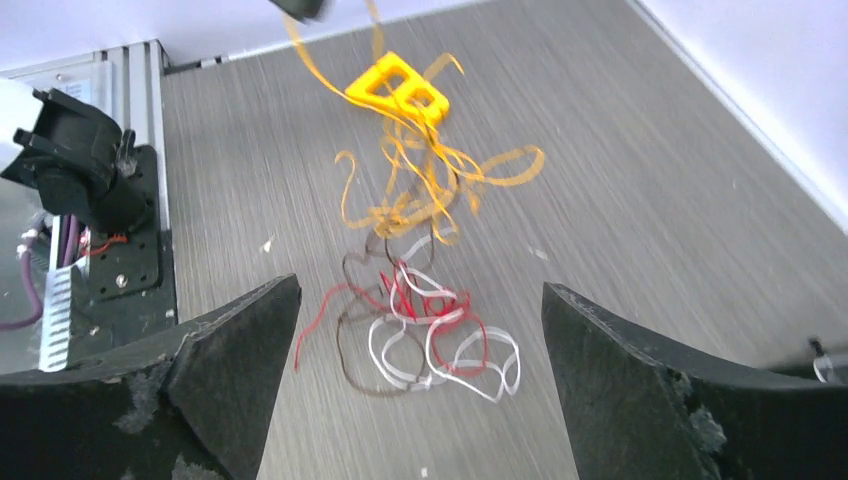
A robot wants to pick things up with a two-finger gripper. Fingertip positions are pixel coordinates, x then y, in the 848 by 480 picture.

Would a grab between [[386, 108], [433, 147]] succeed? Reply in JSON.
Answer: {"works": false, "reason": "finger_hits_object"}

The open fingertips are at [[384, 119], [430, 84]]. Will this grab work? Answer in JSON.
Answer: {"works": true}

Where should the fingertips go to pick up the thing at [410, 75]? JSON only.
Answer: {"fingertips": [[398, 83], [452, 112]]}

